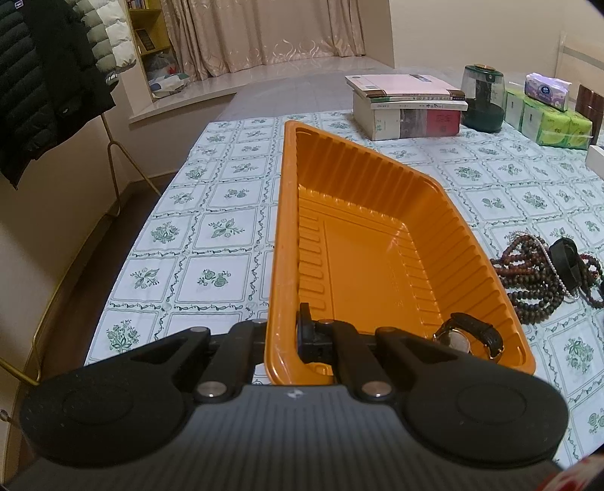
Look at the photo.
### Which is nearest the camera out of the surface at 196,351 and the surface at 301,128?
The surface at 196,351

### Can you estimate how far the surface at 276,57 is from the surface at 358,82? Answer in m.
1.602 m

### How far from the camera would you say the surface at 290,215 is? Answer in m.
0.166 m

